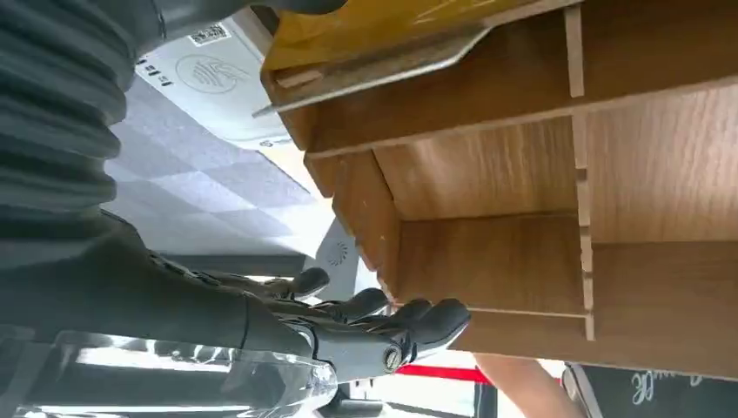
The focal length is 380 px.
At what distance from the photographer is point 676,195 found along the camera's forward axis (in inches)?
6.52

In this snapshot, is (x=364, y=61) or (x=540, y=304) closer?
(x=364, y=61)

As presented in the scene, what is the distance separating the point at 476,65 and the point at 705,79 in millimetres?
65

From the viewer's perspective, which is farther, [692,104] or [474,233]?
[474,233]

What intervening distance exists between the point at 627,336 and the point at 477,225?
86 mm

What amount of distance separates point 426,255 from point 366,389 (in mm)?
1250

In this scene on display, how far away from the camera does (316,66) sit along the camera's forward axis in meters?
0.126

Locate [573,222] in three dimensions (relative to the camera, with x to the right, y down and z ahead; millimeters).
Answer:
(101, 5, 186)

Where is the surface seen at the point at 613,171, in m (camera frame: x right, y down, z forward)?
(0.109, -0.018, 0.167)

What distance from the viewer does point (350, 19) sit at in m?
0.126

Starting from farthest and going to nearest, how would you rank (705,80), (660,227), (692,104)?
(660,227) → (692,104) → (705,80)

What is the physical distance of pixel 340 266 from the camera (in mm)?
1419

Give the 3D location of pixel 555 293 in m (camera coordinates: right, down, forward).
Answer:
(0.087, 0.038, 0.175)

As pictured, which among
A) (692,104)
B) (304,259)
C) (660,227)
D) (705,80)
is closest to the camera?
(705,80)

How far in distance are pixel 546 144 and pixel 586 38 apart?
0.060 metres

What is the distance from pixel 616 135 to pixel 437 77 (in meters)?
0.081

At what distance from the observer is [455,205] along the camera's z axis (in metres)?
0.209

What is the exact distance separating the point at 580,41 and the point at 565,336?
14.5 cm

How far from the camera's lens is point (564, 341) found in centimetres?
18.5

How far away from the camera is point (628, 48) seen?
107 mm

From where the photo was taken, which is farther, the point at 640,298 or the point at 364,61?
the point at 640,298

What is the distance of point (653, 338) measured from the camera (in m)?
0.170

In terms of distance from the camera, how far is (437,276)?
20.5 cm
